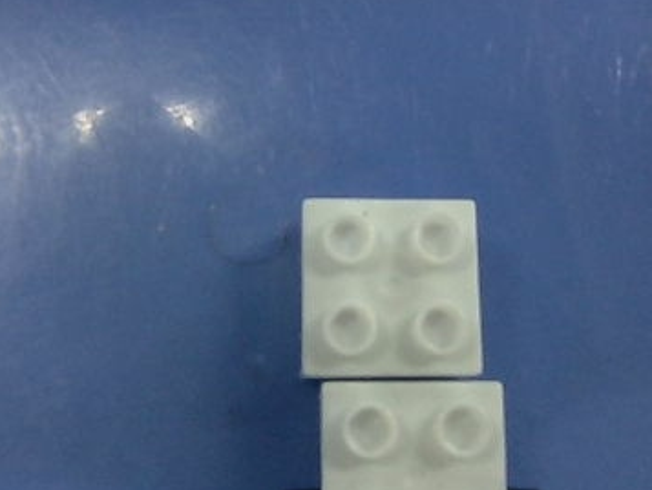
point <172, 245> depth estimate: 6.7 inches
point <187, 293> ↔ point <316, 152> distance: 1.5 inches
direct distance point <603, 373>–point <435, 196>: 1.9 inches
depth reading for point <536, 117>: 7.0 inches
distance camera to point <625, 368>: 6.6 inches
camera-to-point <316, 152> distance: 6.9 inches
